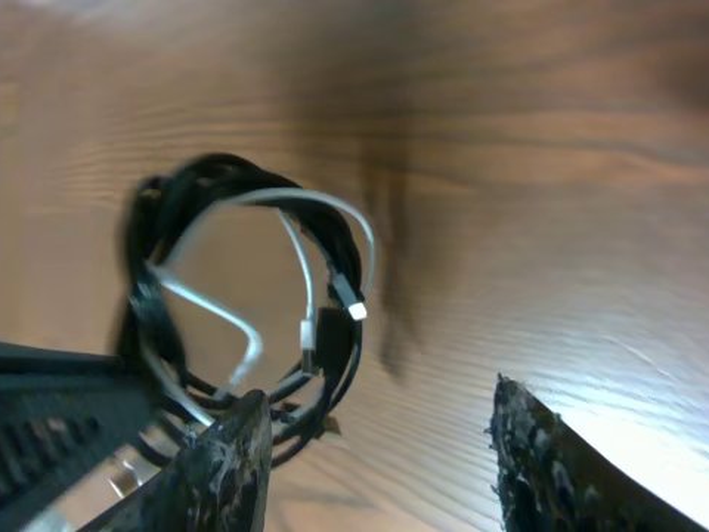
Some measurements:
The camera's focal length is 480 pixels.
- point [387, 201] depth (centimeters): 26.0
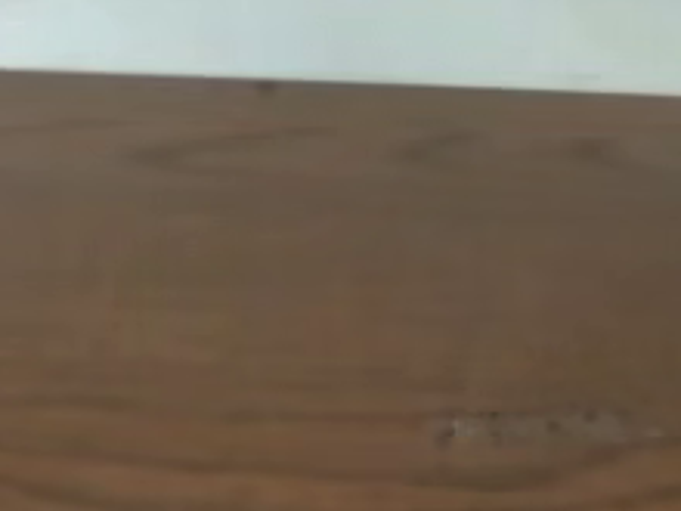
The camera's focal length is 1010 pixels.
- point [394, 209] depth (centimeters): 47.5
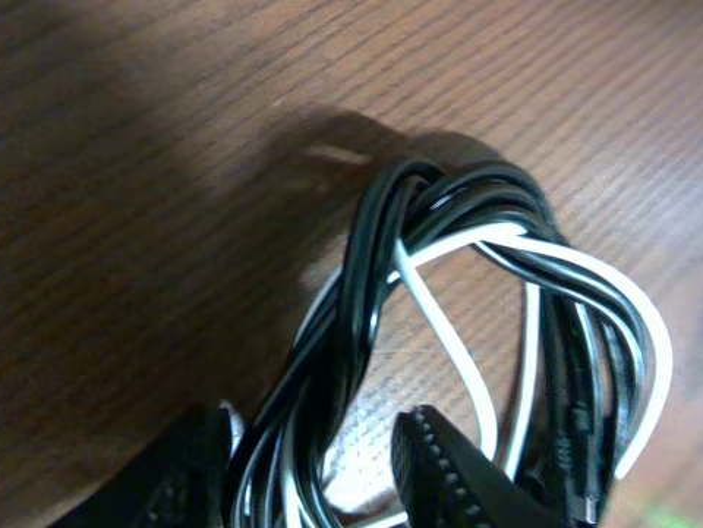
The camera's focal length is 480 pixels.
- point [366, 123] depth (centimeters): 11.1
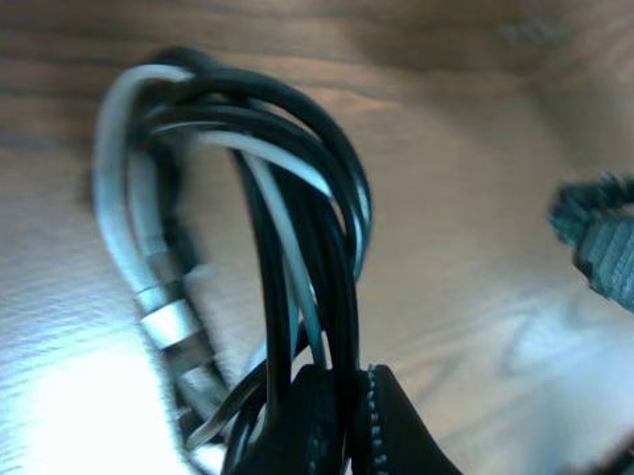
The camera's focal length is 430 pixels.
- point [493, 123] depth (centimeters): 30.5
